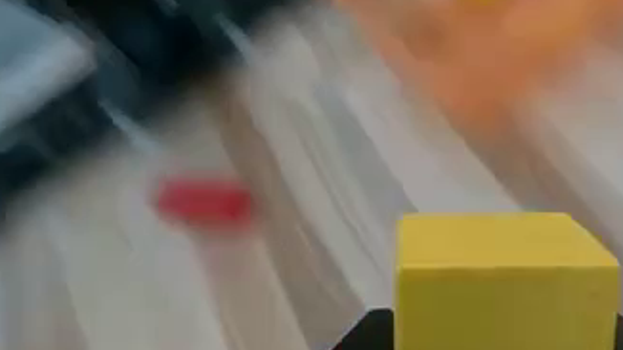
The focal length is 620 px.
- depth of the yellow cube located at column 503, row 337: 77 mm
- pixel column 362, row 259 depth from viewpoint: 334 mm
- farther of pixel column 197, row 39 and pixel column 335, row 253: Pixel column 197, row 39
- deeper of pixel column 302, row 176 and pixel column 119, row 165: Pixel column 119, row 165
